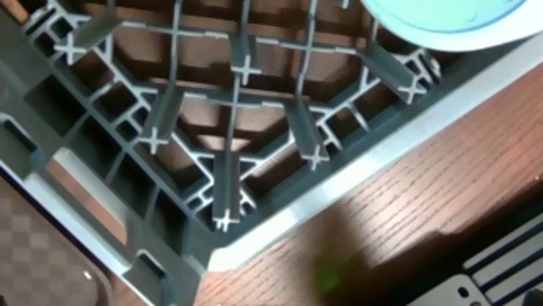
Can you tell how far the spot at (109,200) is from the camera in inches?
10.5
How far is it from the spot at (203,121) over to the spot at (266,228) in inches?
3.1
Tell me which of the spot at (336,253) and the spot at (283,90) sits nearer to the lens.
spot at (283,90)
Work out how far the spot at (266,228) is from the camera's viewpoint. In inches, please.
12.9
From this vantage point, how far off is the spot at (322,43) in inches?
11.8
